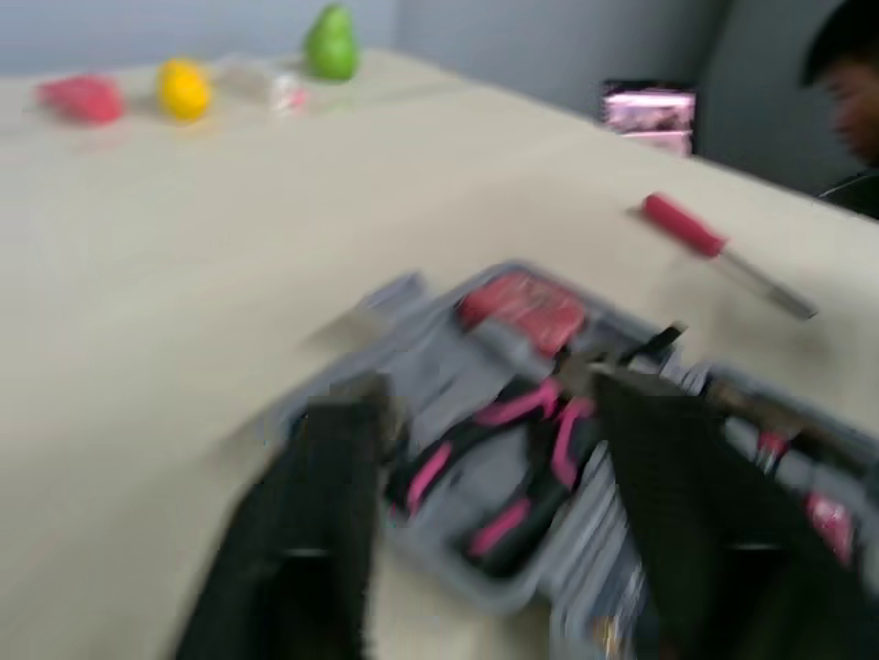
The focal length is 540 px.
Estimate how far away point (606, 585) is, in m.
0.177
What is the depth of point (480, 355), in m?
0.267
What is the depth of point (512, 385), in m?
0.249
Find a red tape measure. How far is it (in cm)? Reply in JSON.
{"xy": [529, 307], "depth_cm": 29.5}
